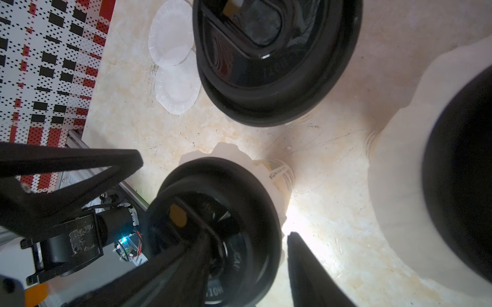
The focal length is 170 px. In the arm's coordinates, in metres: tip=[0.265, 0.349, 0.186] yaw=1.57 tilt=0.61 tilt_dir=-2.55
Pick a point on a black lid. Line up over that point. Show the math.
Black lid: at (247, 180)
Where the gripper would land: (248, 248)
Gap right in the picture ≈ 0.001 m
Gap up in the picture ≈ 0.035 m
Picture right, in the arm's axes = (cos(yaw), sin(yaw)) = (cos(1.57), sin(1.57)) = (0.001, 1.000)
Picture up, in the arm's axes = (-sin(yaw), cos(yaw)) = (-1.000, 0.001)
Move = gap right * picture right + gap up * picture up = 0.001 * (0.001, 1.000) + 0.035 * (-1.000, 0.001) = (-0.035, 0.001) m
Target = tip + move = (0.265, 0.349) + (-0.035, 0.001) = (0.230, 0.350) m
Length of the move = sqrt((-0.035)^2 + 0.001^2) = 0.035 m
Lined up to begin with (within 0.02 m)? 0.035 >= 0.02, so no
